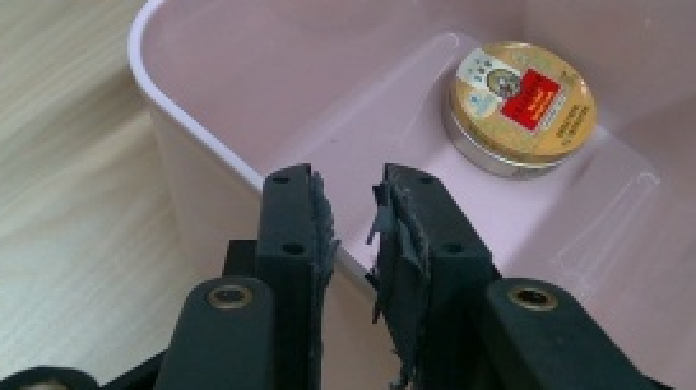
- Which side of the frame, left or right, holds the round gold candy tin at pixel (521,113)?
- Right.
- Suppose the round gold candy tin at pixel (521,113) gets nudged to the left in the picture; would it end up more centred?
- Yes.
